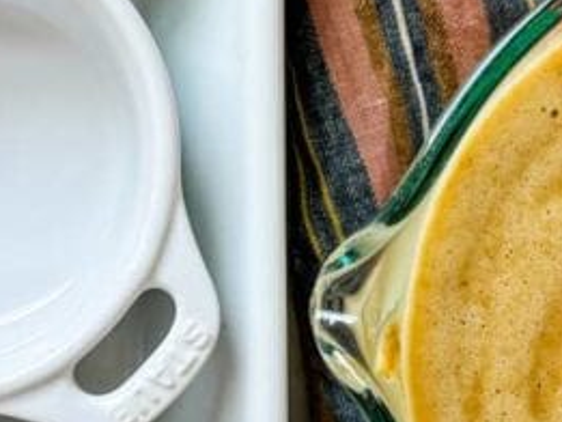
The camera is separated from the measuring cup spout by 51.4 cm.
